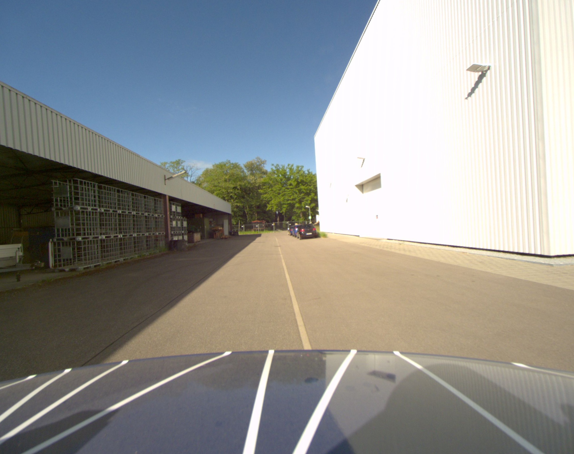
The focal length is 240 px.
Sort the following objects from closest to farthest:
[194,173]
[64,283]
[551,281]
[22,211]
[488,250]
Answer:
1. [551,281]
2. [64,283]
3. [488,250]
4. [22,211]
5. [194,173]

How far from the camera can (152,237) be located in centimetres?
1682

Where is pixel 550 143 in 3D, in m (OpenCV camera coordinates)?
(6.67, -2.12, 6.69)

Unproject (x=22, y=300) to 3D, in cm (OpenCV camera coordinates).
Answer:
(-662, 183, 565)

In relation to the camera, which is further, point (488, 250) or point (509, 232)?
point (488, 250)

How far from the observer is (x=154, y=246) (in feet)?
45.8

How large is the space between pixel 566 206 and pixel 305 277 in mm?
6987

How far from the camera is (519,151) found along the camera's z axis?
24.2 ft

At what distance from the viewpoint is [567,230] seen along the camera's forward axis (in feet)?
22.2

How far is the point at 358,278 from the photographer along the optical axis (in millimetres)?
6889

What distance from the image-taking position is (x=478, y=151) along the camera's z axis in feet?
28.5

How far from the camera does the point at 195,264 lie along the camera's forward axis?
10759 millimetres

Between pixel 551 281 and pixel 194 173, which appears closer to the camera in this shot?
pixel 551 281

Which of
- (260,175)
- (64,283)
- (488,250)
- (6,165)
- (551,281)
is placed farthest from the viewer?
(260,175)

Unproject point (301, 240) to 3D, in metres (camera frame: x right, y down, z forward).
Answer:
(1.21, 1.29, 22.88)

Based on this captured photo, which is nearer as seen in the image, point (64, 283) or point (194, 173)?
point (64, 283)

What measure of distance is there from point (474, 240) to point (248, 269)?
8177 mm

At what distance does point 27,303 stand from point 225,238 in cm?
2537

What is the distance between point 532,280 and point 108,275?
40.8ft

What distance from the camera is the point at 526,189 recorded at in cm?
724

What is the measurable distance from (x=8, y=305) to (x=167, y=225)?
11348 millimetres

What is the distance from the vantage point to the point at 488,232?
8.52 meters

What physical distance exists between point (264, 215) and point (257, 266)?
5609cm
